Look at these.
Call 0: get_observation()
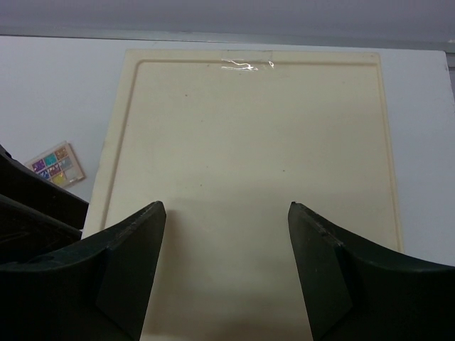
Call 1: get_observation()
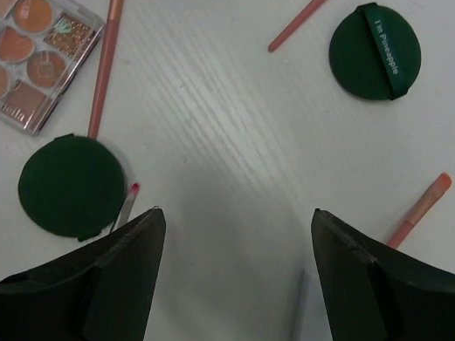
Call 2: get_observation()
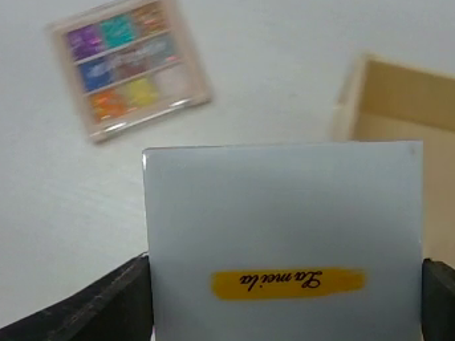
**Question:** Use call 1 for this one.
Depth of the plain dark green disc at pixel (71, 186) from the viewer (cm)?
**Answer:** 17.6 cm

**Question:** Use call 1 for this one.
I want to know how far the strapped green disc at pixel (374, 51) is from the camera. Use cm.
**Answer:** 18.2 cm

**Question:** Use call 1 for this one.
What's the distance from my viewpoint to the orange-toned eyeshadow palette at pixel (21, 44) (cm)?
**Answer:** 17.5 cm

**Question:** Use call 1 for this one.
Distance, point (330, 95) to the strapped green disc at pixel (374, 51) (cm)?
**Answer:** 3.3 cm

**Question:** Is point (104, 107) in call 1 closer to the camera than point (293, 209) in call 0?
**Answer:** no

